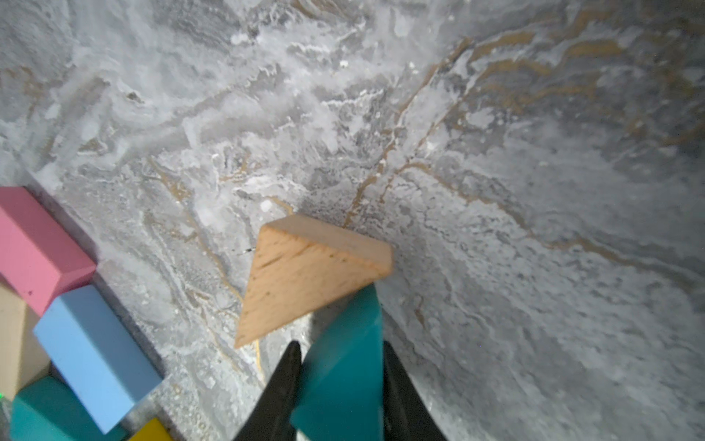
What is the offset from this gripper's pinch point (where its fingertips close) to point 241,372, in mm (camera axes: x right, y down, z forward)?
(-45, 15, 15)

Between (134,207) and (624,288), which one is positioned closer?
(624,288)

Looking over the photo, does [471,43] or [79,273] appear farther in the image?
[79,273]

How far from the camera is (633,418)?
8.2 cm

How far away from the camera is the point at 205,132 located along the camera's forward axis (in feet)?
0.34

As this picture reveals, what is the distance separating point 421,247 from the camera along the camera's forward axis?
9.0cm

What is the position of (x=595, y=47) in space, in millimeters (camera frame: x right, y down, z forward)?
(78, -48, 75)

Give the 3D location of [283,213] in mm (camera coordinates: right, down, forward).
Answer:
(-23, -1, 99)

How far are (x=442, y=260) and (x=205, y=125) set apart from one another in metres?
0.11

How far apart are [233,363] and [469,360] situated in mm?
98

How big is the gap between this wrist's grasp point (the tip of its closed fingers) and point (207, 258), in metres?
0.07

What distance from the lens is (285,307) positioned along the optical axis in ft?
0.25

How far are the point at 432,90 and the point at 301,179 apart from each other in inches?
2.19

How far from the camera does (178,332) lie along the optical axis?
115 millimetres

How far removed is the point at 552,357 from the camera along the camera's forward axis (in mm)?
85

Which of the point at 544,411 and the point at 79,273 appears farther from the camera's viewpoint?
the point at 79,273

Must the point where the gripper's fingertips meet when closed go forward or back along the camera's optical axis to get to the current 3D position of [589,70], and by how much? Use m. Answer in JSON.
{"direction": "back", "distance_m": 0.019}

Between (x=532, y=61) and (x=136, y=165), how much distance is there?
0.16 m

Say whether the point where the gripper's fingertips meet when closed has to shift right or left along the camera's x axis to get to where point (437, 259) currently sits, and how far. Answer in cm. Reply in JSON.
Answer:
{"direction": "right", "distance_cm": 3.4}

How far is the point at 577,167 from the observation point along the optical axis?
79 mm

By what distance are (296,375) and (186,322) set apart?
69 millimetres

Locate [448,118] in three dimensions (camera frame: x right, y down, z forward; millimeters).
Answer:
(37, -31, 85)

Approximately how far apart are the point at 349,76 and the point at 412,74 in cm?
2.2

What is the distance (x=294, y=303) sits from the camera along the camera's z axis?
0.08m

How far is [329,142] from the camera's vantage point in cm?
9.3
